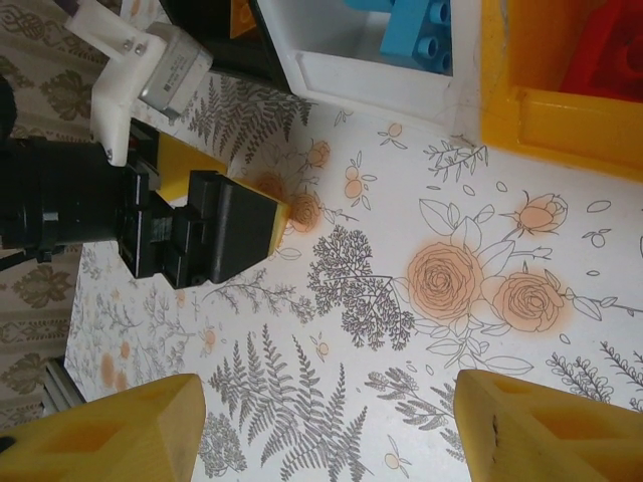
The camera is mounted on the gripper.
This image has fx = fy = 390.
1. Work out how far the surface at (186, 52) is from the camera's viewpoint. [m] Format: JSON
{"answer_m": 0.200}
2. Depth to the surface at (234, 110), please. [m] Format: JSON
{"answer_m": 0.323}
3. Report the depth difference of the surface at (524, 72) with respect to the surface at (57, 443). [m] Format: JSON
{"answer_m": 0.071}
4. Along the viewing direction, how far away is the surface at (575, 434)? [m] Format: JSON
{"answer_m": 0.071}
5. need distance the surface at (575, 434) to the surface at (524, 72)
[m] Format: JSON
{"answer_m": 0.116}
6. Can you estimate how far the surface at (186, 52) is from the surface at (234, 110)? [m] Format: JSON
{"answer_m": 0.124}
